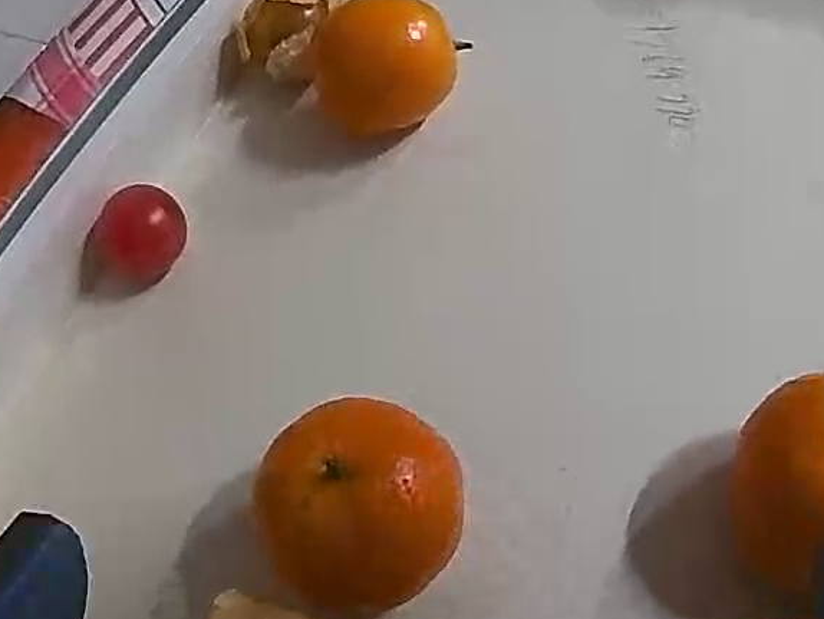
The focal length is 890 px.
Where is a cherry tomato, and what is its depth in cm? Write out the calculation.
Position in the image: (139, 227)
Edges: (116, 277), (163, 190)
Size in pixels = √((163 − 116)² + (277 − 190)²) = 99 px
Physical size ≈ 2.3 cm
Depth = focal length × physical size / size in pixels = 890 × 2.3 / 99 = 20.7 cm
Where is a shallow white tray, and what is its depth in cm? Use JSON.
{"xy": [666, 201], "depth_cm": 20.5}
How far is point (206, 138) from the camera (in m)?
0.230
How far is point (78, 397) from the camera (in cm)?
19.1
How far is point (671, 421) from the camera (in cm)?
17.4
